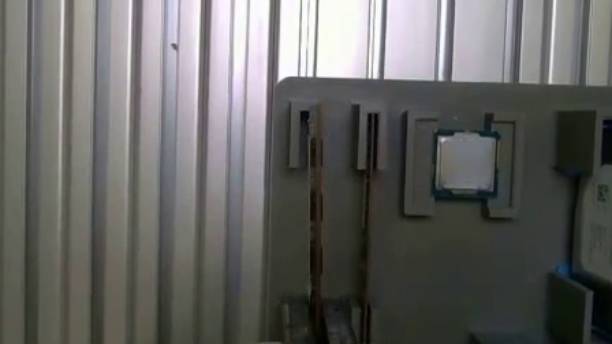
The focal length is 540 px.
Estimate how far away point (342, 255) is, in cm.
30.6
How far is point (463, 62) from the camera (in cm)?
30.7
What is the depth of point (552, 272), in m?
0.304
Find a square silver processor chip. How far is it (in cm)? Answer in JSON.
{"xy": [463, 152], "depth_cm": 29.2}
